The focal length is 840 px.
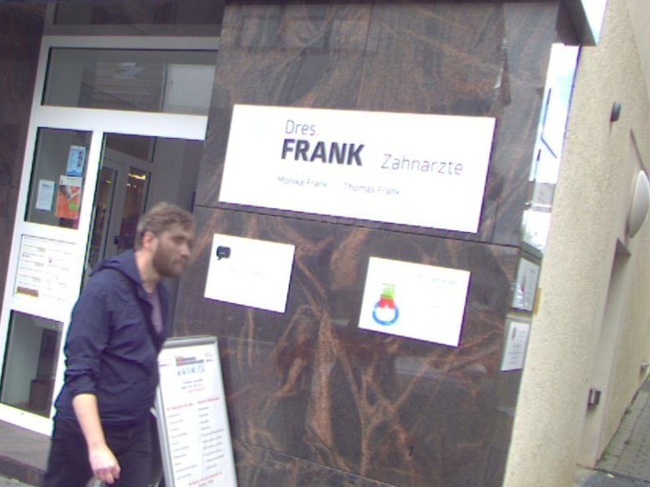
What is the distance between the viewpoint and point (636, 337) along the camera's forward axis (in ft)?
38.0

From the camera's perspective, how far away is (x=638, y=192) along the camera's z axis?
8.33m

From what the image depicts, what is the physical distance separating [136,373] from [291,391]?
149 cm

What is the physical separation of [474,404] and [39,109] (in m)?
3.93

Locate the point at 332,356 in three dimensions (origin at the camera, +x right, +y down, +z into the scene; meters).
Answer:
(0.04, 0.57, 4.35)

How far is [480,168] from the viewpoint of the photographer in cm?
422

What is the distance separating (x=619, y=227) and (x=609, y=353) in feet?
7.15

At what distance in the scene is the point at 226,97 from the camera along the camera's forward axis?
15.5 feet

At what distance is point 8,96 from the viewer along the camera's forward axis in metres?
5.89

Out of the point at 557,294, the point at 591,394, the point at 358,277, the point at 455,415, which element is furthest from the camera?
the point at 591,394

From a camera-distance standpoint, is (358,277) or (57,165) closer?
(358,277)

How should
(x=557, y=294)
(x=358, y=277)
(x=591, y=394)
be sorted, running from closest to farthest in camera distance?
(x=358, y=277), (x=557, y=294), (x=591, y=394)

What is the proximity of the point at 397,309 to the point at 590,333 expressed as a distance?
10.8ft

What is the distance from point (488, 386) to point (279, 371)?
1073mm

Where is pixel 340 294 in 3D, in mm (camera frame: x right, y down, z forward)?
(72, 255, 4361)

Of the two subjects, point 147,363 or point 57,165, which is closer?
point 147,363

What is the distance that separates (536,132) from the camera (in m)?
4.08

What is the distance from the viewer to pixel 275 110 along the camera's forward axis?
4657 mm

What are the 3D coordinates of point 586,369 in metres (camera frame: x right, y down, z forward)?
(2.12, 1.01, 7.21)

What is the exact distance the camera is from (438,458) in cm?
408

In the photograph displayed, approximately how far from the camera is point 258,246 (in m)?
4.62

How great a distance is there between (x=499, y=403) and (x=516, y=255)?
0.68 meters

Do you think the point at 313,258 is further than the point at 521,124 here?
Yes
